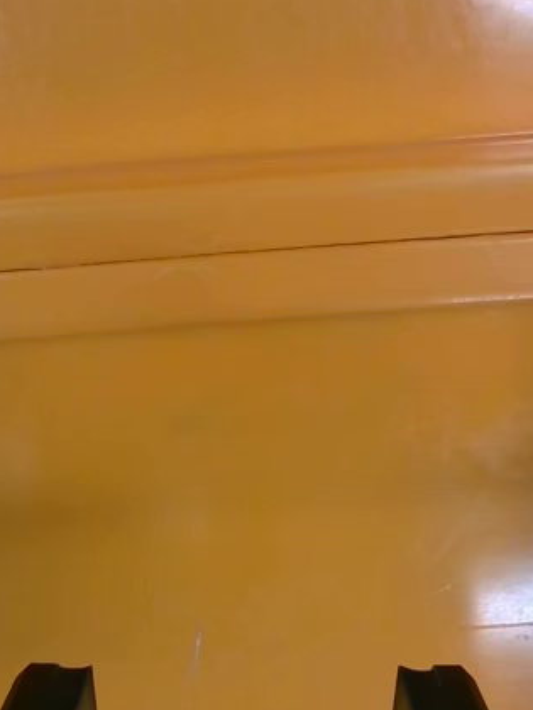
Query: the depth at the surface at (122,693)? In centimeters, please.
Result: 25 cm
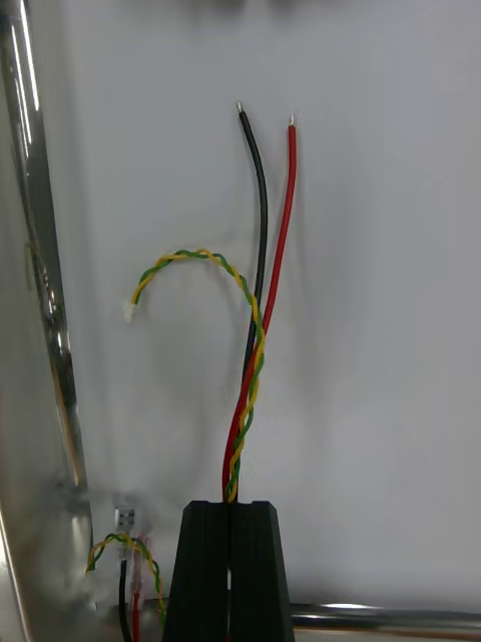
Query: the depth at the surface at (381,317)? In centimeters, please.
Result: 12 cm
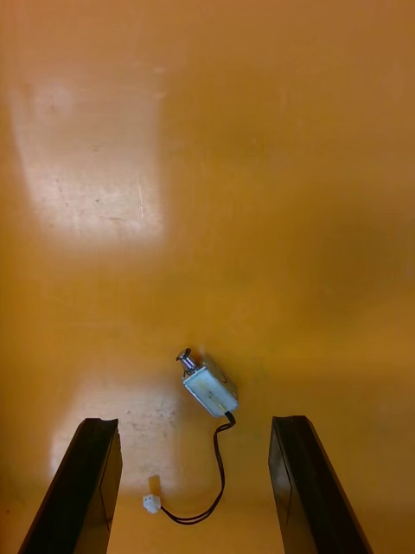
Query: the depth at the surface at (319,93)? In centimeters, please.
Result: 11 cm
